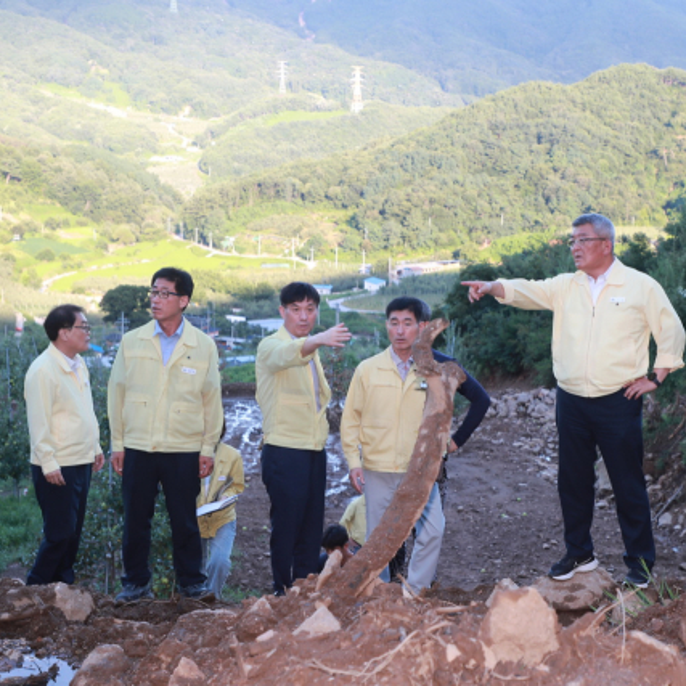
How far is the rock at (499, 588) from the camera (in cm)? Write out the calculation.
Edges: (485, 604), (517, 584)
Actual size ≈ 10.9 cm
Size in pixels = √((517 − 485)² + (604 − 584)²) = 38 px
Focal length ≈ 760 px
Distance from the camera = focal length × actual size ÷ size in pixels = 760 × 10.9 ÷ 38 = 218.0 cm
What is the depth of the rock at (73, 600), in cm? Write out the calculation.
Edges: (53, 602), (93, 602)
Actual size ≈ 19.4 cm
Size in pixels = 93 − 53 = 40 px
Distance from the camera = focal length × actual size ÷ size in pixels = 760 × 19.4 ÷ 40 = 368.6 cm
